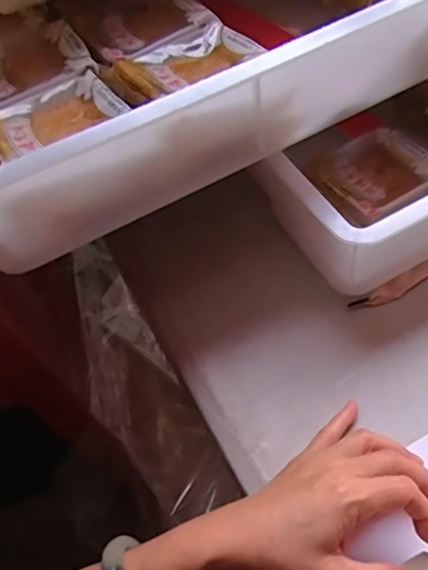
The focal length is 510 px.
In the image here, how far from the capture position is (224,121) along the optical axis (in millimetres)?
353

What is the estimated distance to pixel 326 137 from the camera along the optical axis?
498mm

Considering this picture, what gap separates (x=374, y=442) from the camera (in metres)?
0.338

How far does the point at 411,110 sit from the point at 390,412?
0.326 meters

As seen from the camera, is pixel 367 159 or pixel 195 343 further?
pixel 367 159

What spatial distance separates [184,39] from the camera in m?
0.403

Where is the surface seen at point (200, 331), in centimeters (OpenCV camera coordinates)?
(-0.9, 4.0, 44.3)

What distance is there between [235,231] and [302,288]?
88 mm

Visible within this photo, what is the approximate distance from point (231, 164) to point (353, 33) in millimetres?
127

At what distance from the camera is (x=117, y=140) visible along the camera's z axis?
1.031ft

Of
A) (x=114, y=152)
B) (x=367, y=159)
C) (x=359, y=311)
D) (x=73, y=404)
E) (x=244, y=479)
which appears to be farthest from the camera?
(x=73, y=404)

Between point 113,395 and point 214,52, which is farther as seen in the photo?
point 113,395

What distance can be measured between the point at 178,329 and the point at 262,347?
0.243 ft

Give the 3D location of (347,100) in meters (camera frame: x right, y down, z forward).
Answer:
(0.111, -0.150, 0.406)

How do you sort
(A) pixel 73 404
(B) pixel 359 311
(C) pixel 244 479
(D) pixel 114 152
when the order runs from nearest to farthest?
(D) pixel 114 152 < (C) pixel 244 479 < (B) pixel 359 311 < (A) pixel 73 404

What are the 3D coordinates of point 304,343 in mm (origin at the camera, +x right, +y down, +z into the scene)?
(79, 49, 424)

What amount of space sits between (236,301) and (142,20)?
0.811 feet

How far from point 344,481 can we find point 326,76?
284mm

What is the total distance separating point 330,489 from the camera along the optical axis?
11.70 inches

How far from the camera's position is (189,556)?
299mm

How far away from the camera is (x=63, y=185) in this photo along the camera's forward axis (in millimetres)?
322

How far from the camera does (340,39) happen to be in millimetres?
353

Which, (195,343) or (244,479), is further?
(195,343)
